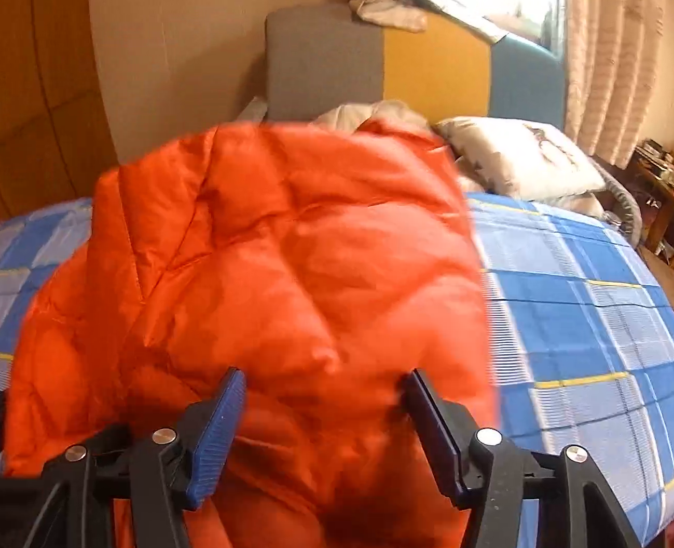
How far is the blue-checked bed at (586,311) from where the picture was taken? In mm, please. I'd estimate 313 mm.
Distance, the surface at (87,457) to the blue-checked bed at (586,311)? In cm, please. About 46.2 cm apart.
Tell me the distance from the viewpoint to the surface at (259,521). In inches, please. I'd say 3.5 in.
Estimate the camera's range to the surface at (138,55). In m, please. Depth: 1.016 m.
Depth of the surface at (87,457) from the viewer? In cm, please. Approximately 5.2 cm.
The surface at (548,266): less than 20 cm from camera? no
